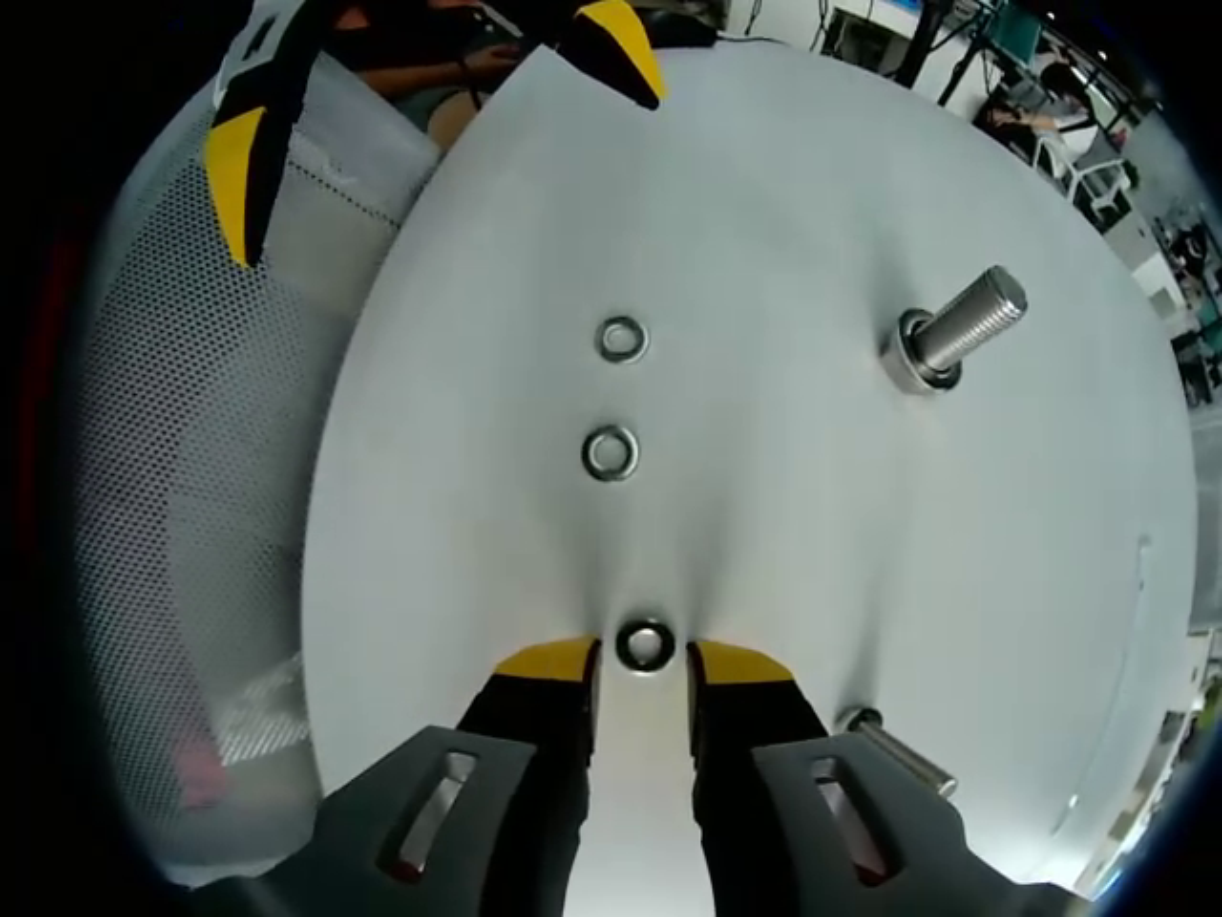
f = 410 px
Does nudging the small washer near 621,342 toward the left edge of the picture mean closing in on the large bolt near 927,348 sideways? No
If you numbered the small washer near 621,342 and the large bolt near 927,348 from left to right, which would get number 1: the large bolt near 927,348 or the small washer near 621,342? The small washer
